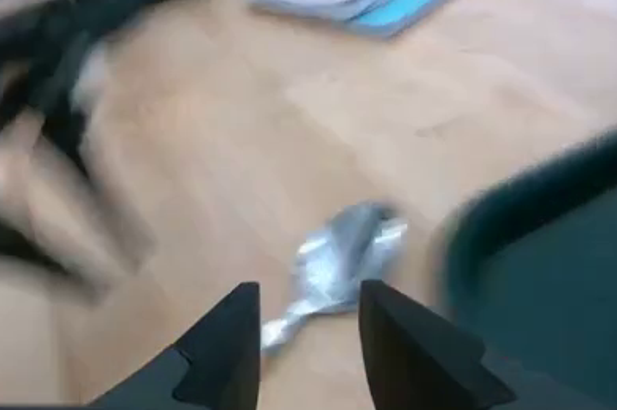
### Is the spoon seen at <338, 268> right of the gripper or left of it?
right

### Suppose you drive the end effector forward by 30 cm. Would you still come up short of the spoon seen at <338, 268>?
No

